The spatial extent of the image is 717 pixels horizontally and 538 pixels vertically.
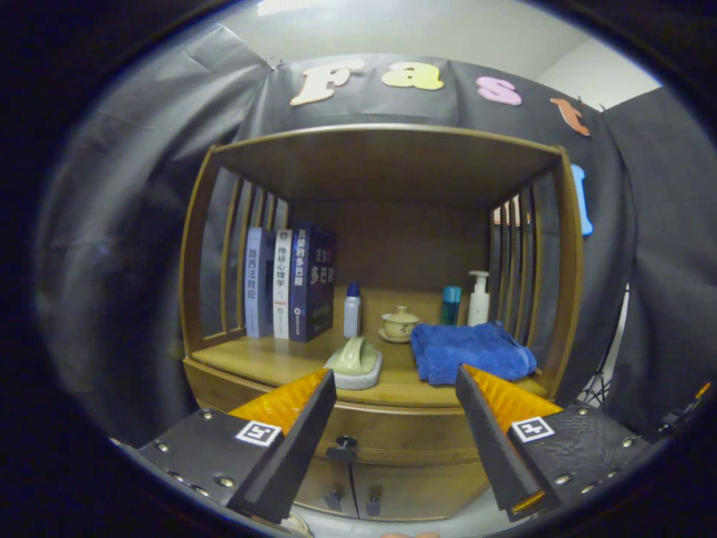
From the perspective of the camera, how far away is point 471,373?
120 millimetres

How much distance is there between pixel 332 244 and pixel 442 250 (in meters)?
0.271

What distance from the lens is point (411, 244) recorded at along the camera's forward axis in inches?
23.38

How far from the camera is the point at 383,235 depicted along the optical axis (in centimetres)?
60.8

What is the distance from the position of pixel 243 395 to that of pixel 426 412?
0.785 feet

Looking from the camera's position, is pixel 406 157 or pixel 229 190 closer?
pixel 406 157

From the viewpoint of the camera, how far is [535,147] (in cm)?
22.0

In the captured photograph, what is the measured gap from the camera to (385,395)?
26.3cm

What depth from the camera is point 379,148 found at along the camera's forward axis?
1.044 feet

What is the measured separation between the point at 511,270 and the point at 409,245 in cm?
26.4

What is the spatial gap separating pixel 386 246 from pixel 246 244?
33.3 cm

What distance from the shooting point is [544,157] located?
23.3 centimetres

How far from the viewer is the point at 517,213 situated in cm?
41.5

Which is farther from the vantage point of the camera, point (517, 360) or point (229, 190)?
point (229, 190)

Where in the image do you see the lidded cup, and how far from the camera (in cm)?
(399, 323), 47.1 cm

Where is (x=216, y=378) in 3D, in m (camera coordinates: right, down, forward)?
(-0.211, 0.170, 0.270)

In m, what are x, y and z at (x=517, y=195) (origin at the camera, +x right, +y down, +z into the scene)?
(0.323, -0.184, 0.412)

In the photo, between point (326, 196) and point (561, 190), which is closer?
point (561, 190)
